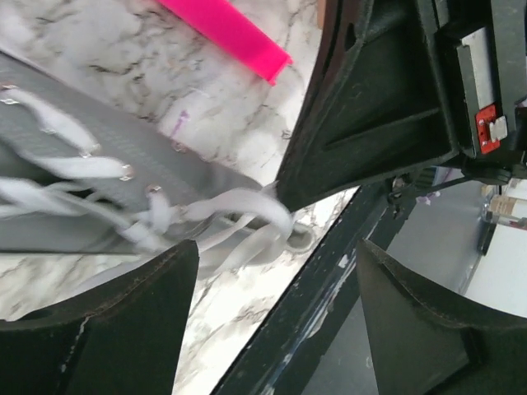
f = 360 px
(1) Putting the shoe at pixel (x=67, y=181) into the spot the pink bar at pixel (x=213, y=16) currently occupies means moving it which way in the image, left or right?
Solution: right
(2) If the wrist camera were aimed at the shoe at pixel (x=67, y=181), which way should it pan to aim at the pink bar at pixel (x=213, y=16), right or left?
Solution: right
